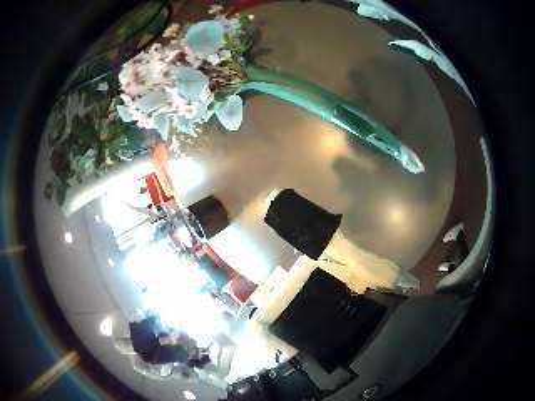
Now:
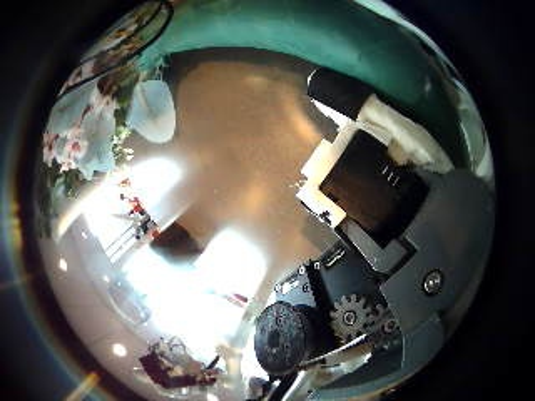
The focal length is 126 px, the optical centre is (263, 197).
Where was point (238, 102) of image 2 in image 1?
[280, 115]
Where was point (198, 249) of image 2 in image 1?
[227, 218]
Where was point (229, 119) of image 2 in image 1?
[276, 122]
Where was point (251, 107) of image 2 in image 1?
[286, 118]
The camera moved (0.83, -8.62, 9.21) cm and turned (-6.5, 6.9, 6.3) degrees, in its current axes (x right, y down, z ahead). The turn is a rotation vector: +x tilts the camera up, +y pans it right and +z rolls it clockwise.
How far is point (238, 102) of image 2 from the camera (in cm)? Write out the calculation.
Same point in image 1: (280, 115)
Lens distortion: too large to triangulate
Estimated depth ≈ 7.1 cm
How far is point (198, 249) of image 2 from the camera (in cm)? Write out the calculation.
Same point in image 1: (227, 218)
Lens distortion: too large to triangulate
Estimated depth ≈ 27.2 cm
